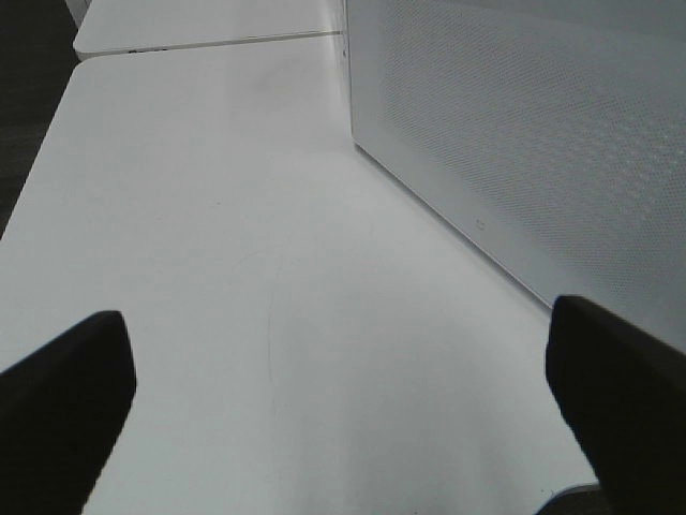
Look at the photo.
In camera coordinates, point (398, 197) has a depth of 423 mm.
Seen from the camera, point (131, 158) lies at a depth of 486 mm.
Point (326, 381) sits 323 mm from the camera.
The z-distance from the camera to point (169, 461) is 297 mm.
Point (417, 260) appears at a camera distance of 379 mm.
